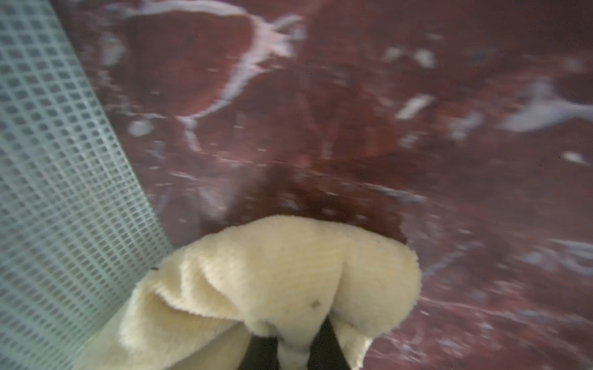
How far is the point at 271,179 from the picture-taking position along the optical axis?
0.09m

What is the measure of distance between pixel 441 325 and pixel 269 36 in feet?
0.46

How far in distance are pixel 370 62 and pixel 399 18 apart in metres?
0.01

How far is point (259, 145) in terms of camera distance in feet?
0.30

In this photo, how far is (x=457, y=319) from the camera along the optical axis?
0.10 m

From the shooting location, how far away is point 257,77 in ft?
0.27

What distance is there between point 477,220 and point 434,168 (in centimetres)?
2.6

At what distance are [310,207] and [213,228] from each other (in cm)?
5.5

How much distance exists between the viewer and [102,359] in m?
0.08

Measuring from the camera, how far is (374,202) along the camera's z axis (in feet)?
0.28

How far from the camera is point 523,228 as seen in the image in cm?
7.7

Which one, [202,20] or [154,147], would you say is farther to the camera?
[154,147]

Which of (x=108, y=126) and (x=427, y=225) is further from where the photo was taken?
(x=108, y=126)

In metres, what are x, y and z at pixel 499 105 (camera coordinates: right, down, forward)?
(0.067, -0.023, 0.067)

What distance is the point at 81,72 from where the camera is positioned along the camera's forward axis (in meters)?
0.10

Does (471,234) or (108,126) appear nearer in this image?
(471,234)

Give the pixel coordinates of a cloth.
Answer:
(289, 272)

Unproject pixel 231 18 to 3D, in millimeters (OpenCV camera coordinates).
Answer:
(-22, -57, 77)
